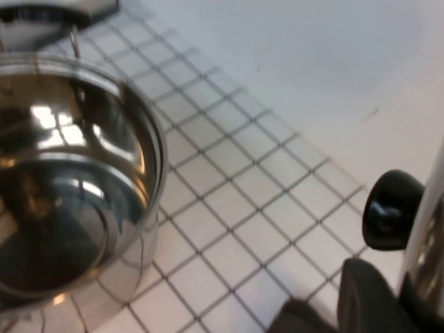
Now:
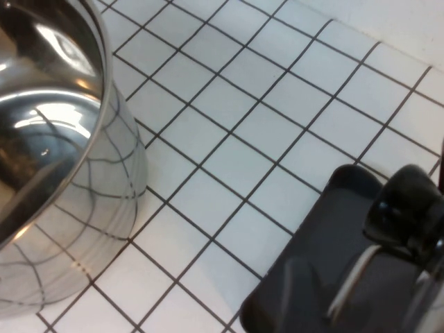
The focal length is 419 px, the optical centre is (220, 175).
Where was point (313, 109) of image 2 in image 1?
[300, 228]
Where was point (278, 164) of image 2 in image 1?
[265, 266]
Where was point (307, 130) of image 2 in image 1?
[292, 244]
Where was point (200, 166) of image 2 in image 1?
[200, 254]
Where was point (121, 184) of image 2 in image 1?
[142, 258]
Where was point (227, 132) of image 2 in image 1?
[227, 230]
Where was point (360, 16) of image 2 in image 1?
[349, 164]
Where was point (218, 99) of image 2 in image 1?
[225, 200]
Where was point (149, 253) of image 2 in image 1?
[141, 319]
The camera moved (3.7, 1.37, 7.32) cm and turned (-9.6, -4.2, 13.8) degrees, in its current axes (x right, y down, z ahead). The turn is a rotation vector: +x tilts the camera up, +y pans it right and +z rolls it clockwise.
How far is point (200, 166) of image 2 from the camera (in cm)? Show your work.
In image 1: (200, 254)
Lens distortion: small
Without the rotation = (200, 254) rotated by (9.6, 4.2, -13.8) degrees = (241, 182)
Parallax in x = 241 − 200 = 41 px
Pixels from centre = 241 − 220 = 21 px
Depth = (focal length × move right − pixels from centre × move ahead) ÷ parallax = (419 × 3.7 − 21 × 7.32) ÷ 41 = (1550.3 − 153.72) ÷ 41 = 1396.58 ÷ 41 = 34.1 cm
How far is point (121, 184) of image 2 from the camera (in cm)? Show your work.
In image 1: (142, 258)
Lens distortion: small
Without the rotation = (142, 258) rotated by (9.6, 4.2, -13.8) degrees = (188, 199)
Parallax in x = 188 − 121 = 67 px
Pixels from centre = 188 − 220 = -32 px
Depth = (focal length × move right − pixels from centre × move ahead) ÷ parallax = (419 × 3.7 − (-32) × 7.32) ÷ 67 = (1550.3 − (-234.24)) ÷ 67 = 1784.54 ÷ 67 = 26.6 cm
